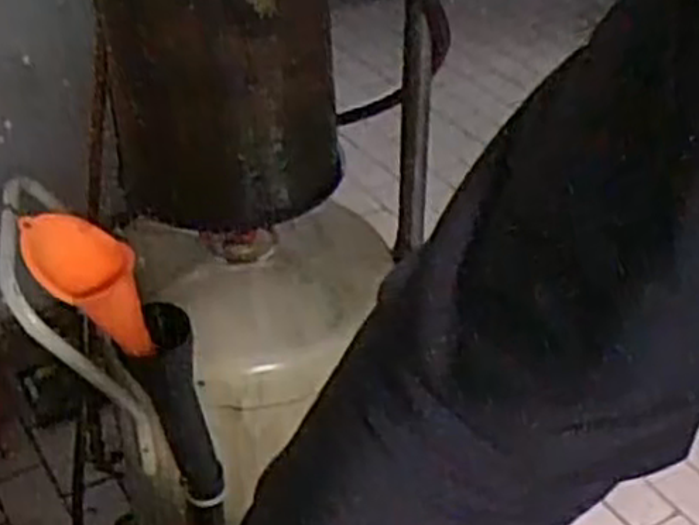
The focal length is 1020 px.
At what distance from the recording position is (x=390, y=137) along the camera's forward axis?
2.649 metres

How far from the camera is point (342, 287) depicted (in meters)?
1.201

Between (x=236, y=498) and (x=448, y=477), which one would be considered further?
(x=236, y=498)

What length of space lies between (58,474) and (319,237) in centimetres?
95.9

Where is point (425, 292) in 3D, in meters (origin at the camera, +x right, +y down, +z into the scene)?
(0.025, 0.010, 0.333)

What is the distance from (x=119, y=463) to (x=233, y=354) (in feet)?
1.798

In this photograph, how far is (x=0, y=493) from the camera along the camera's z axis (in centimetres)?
186.4

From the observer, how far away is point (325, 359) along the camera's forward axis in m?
1.127

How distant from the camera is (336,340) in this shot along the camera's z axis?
1153mm

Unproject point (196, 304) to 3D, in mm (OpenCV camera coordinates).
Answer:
(-168, 46, 1119)

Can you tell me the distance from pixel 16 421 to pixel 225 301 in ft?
3.077

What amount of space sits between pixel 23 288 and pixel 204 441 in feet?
0.851

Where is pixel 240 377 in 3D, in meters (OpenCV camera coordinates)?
(-0.119, 0.126, 1.106)

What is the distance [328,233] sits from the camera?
1192mm

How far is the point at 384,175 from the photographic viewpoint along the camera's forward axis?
264.1cm

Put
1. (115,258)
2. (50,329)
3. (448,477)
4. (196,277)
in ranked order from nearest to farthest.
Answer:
(448,477) < (115,258) < (50,329) < (196,277)

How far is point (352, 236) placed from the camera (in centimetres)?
121.7

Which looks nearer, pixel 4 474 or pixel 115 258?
pixel 115 258

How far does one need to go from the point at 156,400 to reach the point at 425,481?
2.622ft

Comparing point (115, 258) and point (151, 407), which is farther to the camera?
point (151, 407)

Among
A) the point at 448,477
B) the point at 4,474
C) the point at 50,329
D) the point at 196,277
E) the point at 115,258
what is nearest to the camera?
the point at 448,477

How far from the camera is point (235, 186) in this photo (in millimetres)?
1107

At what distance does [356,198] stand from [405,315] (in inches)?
90.66
